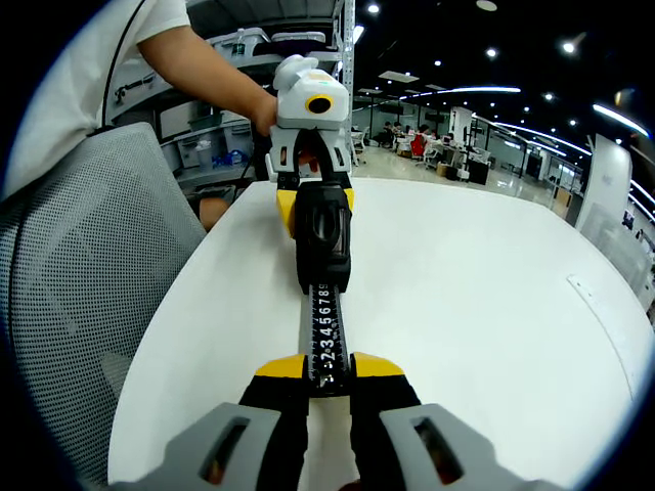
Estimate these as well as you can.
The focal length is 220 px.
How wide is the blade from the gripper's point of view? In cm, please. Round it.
2 cm.

